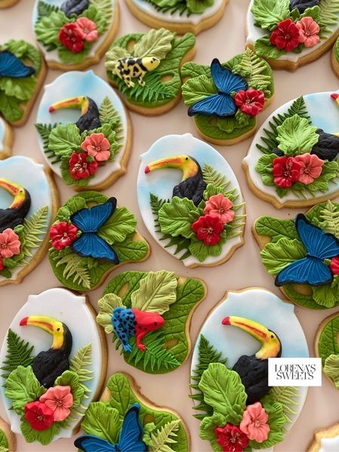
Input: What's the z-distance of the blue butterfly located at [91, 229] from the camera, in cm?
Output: 43.7 centimetres.
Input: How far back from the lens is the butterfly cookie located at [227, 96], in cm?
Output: 43.6 centimetres.
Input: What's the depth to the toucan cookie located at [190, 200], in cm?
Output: 42.8 centimetres.
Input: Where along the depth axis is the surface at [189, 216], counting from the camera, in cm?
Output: 42.6 centimetres.
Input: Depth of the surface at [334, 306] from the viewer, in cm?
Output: 41.4 centimetres.
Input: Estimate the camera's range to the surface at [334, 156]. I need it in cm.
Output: 41.9 centimetres.
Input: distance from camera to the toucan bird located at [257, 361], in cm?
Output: 40.4 centimetres.
